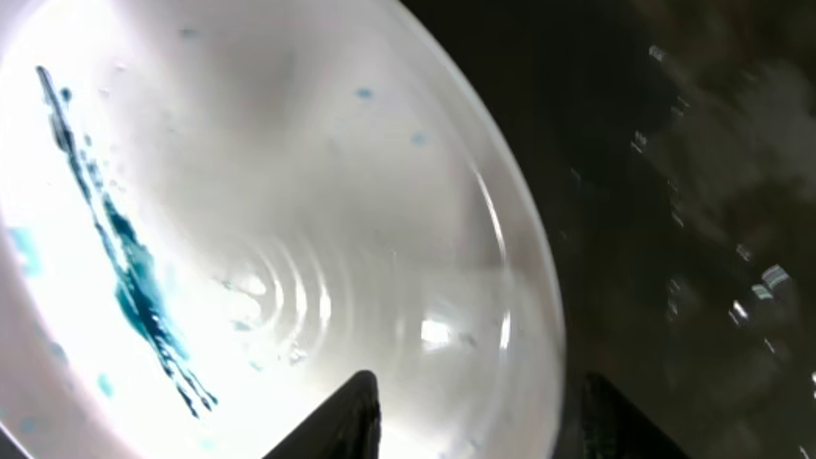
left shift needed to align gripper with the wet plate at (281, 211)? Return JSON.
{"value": true}
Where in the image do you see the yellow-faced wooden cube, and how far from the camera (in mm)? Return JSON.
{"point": null, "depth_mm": null}
